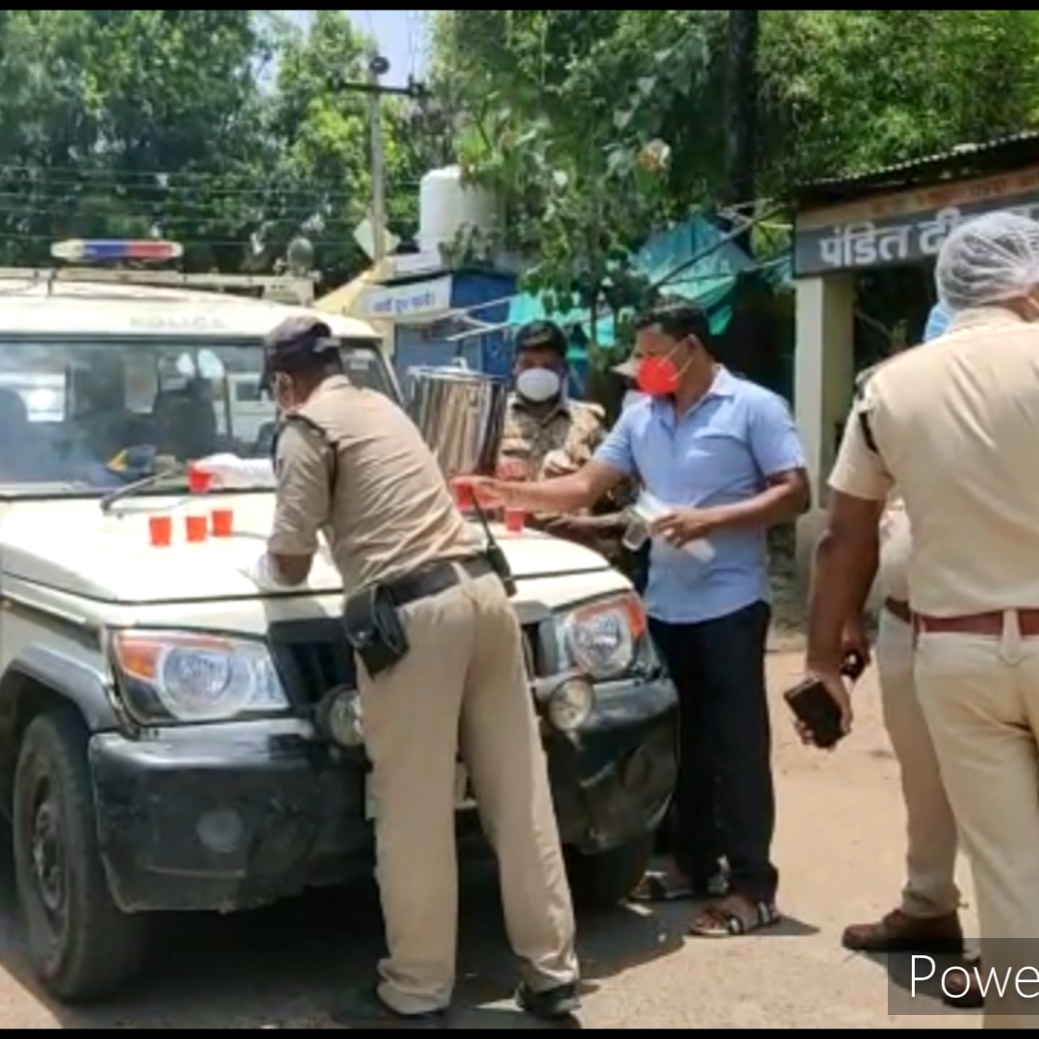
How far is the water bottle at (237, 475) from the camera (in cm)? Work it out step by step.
Edges: (189, 474), (273, 469)
Actual size: about 26.6 cm
Size in pixels = sqrt((273 - 189)^2 + (474 - 469)^2) = 84 px
Focal length: about 1700 px
Distance from the camera = focal length * actual size / size in pixels = 1700 * 26.6 / 84 = 538.3 cm
